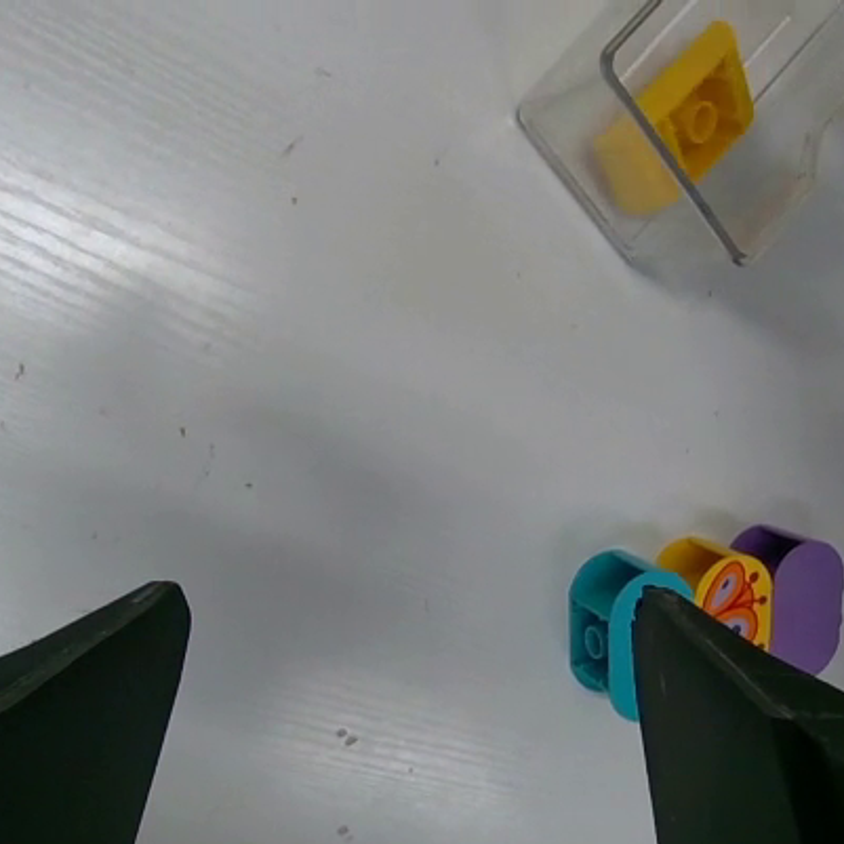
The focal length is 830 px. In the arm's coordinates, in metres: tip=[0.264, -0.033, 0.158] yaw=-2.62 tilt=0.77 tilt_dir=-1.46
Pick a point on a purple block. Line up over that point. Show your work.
Purple block: pixel (807, 567)
Going straight down, the gripper lands at: (253, 484)
Error right in the picture ≈ 0.219 m
Error up in the picture ≈ -0.040 m
Picture right, in the arm's axes = (cos(yaw), sin(yaw)) = (cos(-2.62), sin(-2.62)) = (-0.867, -0.498)
Picture up, in the arm's axes = (-sin(yaw), cos(yaw)) = (0.498, -0.867)
Move = error right × picture right + error up × picture up = 0.219 × (-0.867, -0.498) + (-0.040) × (0.498, -0.867) = (-0.210, -0.074) m
Target = tip + move = (0.264, -0.033) + (-0.210, -0.074) = (0.054, -0.107) m
Length of the move = √((-0.210)² + (-0.074)²) = 0.223 m
Lined up before the move (within 0.02 m)? 0.223 ≥ 0.02, so no
